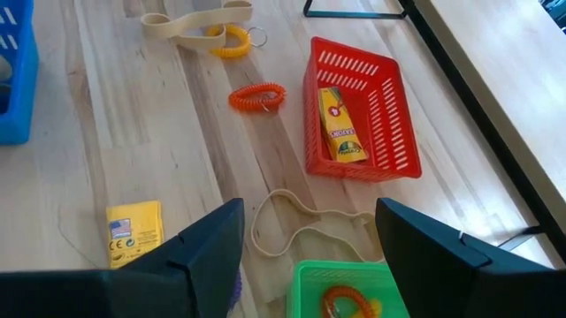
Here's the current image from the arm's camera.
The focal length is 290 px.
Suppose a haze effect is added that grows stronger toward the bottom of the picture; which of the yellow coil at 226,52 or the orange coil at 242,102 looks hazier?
The orange coil
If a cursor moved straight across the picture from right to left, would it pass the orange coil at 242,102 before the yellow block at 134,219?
Yes
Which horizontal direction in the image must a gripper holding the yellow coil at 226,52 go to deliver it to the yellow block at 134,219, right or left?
Left
